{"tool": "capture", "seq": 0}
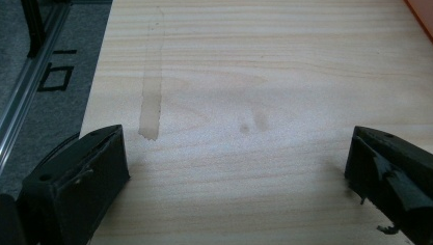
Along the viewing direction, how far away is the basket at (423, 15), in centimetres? About 13.1 centimetres
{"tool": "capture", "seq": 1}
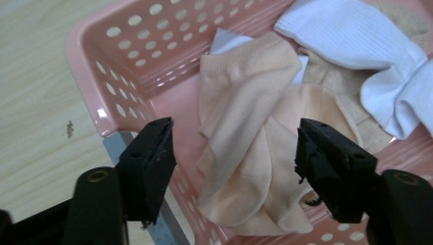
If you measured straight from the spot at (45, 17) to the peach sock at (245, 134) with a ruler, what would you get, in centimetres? About 22.8 centimetres
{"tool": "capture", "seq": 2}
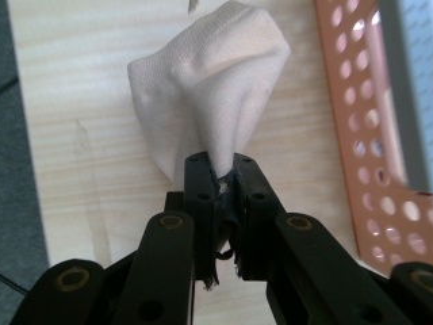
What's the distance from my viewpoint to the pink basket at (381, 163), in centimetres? About 15.5 centimetres
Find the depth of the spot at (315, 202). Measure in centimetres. About 19.2 centimetres
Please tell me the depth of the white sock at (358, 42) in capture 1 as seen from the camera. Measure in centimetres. About 18.9 centimetres
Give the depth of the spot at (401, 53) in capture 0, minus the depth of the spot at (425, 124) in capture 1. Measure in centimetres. -5.1 centimetres
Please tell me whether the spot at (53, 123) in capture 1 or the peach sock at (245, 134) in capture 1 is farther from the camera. The spot at (53, 123) in capture 1
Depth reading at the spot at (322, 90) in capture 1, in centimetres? About 16.5 centimetres
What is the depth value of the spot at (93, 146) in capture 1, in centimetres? About 20.1 centimetres
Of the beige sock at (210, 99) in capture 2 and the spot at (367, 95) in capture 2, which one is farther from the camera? The spot at (367, 95) in capture 2
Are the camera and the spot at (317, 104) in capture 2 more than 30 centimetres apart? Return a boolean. False
